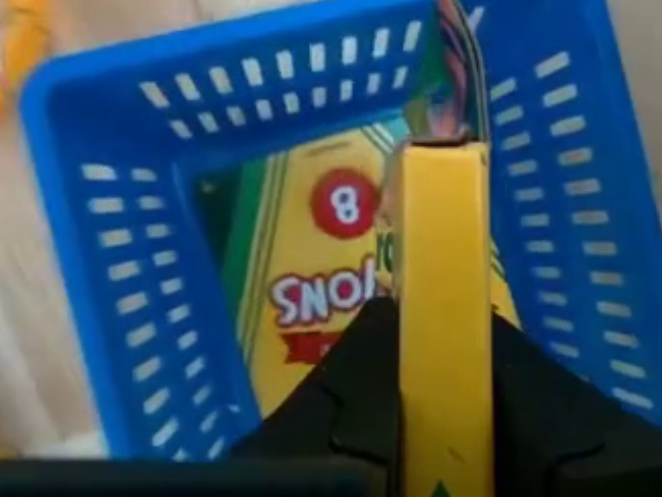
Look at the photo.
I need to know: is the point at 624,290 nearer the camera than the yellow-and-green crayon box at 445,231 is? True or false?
false
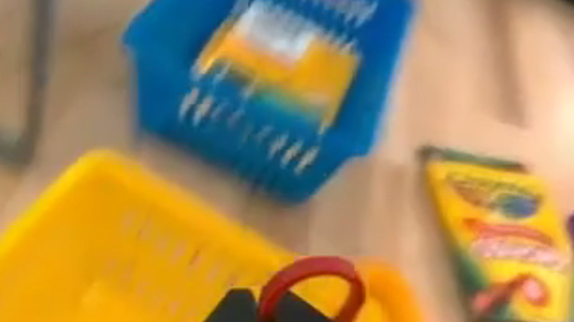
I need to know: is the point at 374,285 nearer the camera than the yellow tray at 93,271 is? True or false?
false
